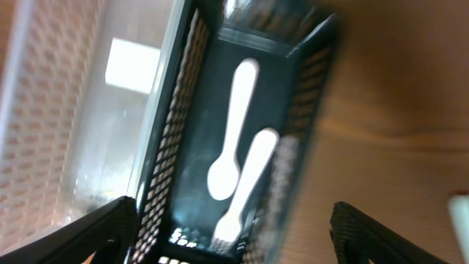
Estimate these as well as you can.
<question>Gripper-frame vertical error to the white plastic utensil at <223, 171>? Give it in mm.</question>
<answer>It's 84 millimeters down in the gripper's frame.</answer>
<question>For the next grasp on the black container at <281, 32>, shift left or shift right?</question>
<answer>Right, judging by the image.</answer>
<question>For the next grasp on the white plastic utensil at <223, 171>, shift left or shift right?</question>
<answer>Left, judging by the image.</answer>
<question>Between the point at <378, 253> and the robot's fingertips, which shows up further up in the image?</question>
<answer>In the image, the robot's fingertips appear further up.</answer>
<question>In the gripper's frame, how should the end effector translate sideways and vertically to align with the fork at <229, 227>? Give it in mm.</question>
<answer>It's 5 millimeters left and 146 millimeters down in the gripper's frame.</answer>
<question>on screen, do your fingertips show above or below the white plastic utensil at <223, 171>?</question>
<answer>The fingertips appear below the white plastic utensil at <223, 171> in the image.</answer>
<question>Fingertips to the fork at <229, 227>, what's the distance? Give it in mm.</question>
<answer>Looks like 198 millimeters.</answer>
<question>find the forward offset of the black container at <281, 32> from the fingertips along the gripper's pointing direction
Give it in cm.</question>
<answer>About 18.4 centimeters along the axis.</answer>
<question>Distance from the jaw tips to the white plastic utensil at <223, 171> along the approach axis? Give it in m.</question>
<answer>Roughly 0.158 meters ahead of the tips.</answer>
